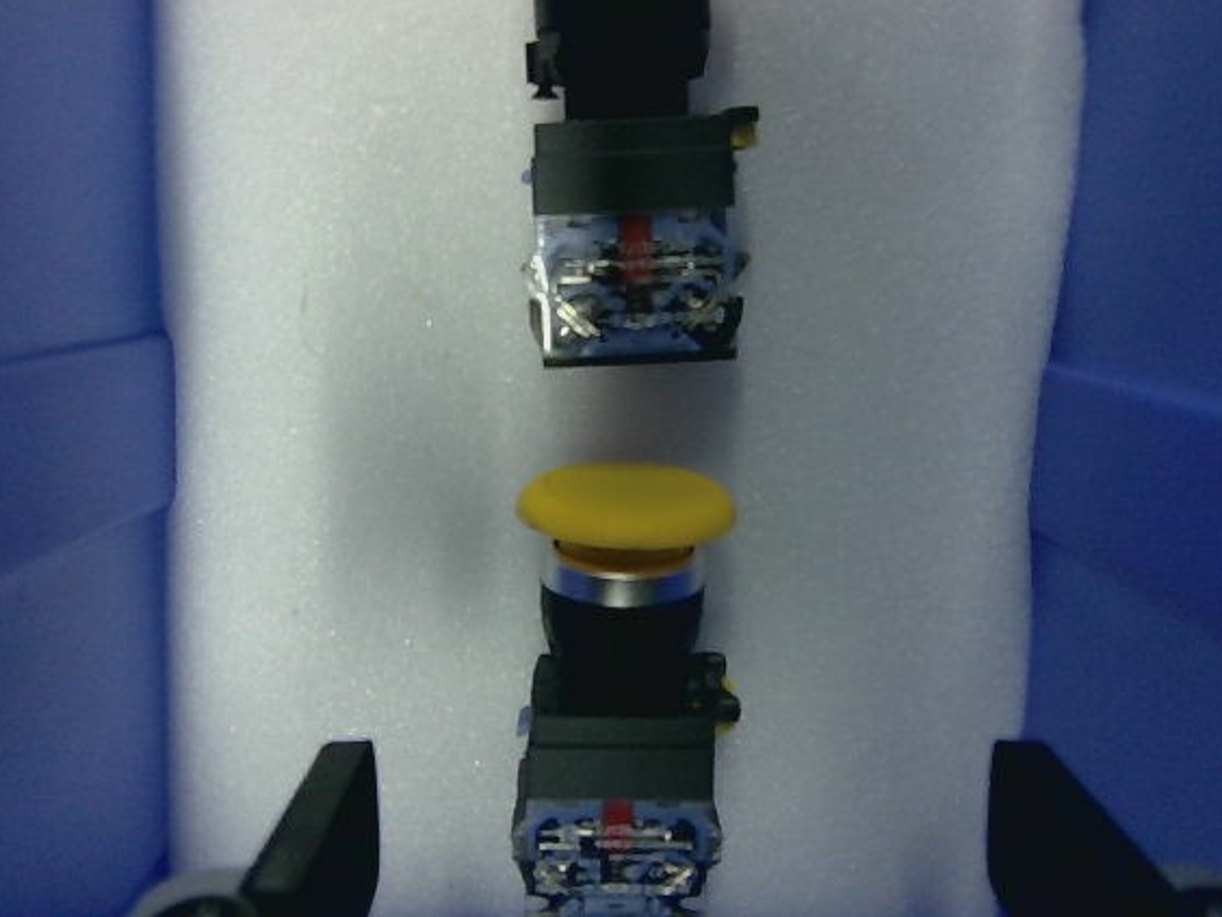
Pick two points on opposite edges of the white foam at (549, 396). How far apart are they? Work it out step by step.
Actual span ≈ 16.5 cm
Opposite edges: (180, 396), (1034, 396)
Apparent span = 1034 - 180 = 854 px
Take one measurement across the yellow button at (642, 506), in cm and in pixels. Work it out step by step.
Actual span ≈ 3.9 cm
Opposite edges: (518, 499), (733, 512)
Apparent span = √((733 - 518)² + (512 - 499)²) = 215 px
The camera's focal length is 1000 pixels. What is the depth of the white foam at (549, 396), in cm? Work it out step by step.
Distance = focal length × actual span / apparent span = 1000 × 16.5 / 854 = 19.3 cm
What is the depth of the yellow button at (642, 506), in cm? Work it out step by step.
Distance = focal length × actual span / apparent span = 1000 × 3.9 / 215 = 18.1 cm
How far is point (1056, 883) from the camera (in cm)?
12.3
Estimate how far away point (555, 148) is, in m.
0.159
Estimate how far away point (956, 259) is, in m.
0.191
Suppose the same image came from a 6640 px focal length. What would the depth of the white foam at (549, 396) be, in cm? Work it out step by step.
Distance = focal length × actual span / apparent span = 6640 × 16.5 / 854 = 128.3 cm
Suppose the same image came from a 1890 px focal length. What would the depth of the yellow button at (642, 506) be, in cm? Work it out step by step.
Distance = focal length × actual span / apparent span = 1890 × 3.9 / 215 = 34.3 cm
